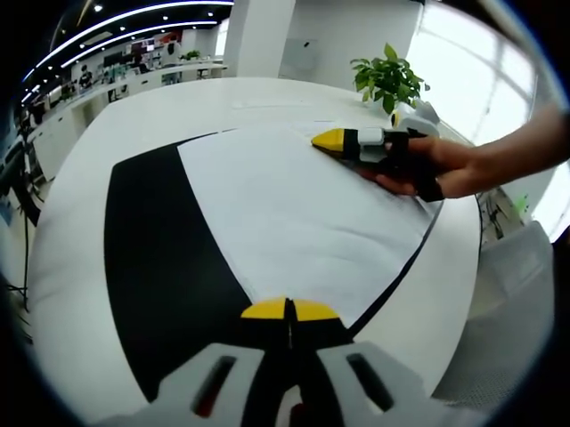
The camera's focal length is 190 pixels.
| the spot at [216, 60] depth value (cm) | 348.9 |
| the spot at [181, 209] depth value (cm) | 16.0 |
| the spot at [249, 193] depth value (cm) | 18.7 |
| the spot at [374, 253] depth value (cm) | 15.9 |
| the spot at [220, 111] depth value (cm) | 35.4 |
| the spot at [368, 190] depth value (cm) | 22.3 |
